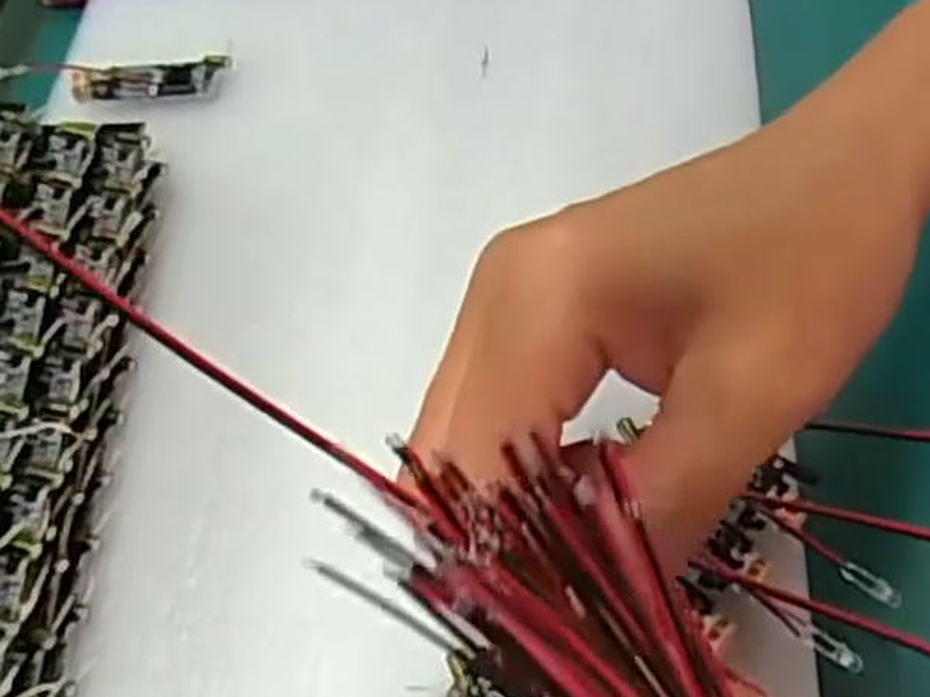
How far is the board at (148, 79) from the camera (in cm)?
33.0
